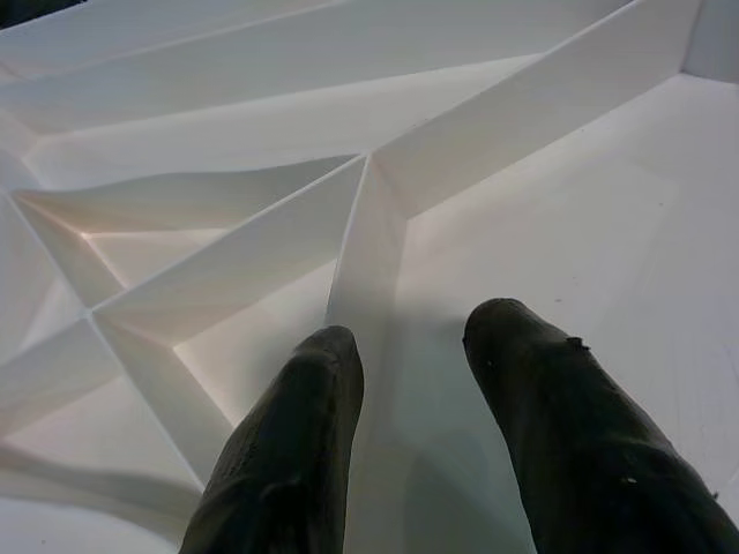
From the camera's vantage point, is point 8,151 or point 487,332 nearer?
point 487,332

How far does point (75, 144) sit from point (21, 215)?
56 millimetres

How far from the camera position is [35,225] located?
185 millimetres

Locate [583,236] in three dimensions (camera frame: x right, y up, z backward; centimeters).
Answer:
(5.7, 1.1, -12.8)

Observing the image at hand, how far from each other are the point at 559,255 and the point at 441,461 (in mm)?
63

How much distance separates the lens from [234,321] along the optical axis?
15.5 cm

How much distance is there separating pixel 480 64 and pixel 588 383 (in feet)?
0.44

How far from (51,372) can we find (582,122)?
0.19m

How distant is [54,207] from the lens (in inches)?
7.55

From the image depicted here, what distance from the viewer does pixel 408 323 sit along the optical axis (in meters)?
0.14

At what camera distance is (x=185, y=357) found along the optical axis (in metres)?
0.15

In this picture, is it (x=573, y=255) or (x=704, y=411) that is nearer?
(x=704, y=411)

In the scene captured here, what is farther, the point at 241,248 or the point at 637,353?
the point at 241,248

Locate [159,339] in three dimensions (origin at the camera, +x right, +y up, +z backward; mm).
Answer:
(-71, -21, -154)

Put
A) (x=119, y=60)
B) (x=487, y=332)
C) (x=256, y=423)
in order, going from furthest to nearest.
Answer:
1. (x=119, y=60)
2. (x=487, y=332)
3. (x=256, y=423)

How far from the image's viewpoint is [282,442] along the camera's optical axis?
0.06 metres

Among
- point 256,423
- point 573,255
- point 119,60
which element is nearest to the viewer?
point 256,423

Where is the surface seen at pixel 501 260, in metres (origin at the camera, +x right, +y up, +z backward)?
(0.036, 0.005, -0.134)

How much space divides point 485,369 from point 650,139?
93 mm

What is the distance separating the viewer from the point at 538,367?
0.07 m

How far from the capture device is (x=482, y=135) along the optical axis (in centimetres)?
14.2

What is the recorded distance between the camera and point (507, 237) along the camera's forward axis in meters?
0.14

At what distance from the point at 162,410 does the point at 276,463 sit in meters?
0.09
